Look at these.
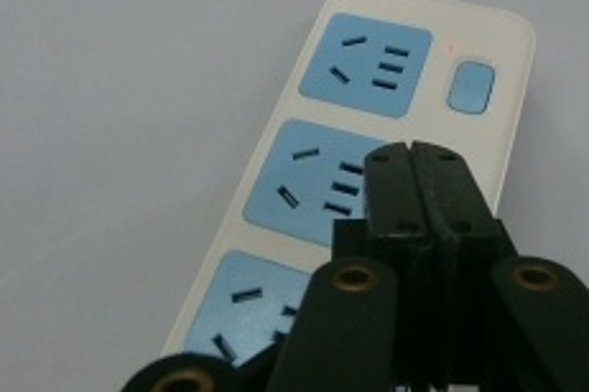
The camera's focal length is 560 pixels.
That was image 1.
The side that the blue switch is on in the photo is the right.
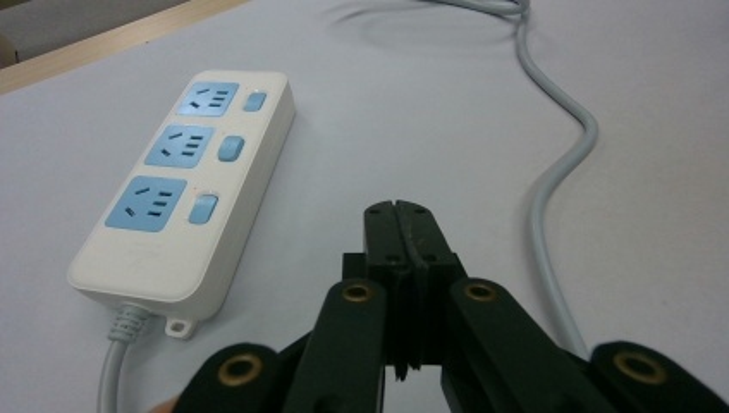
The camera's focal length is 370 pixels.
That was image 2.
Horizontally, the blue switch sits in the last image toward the left.
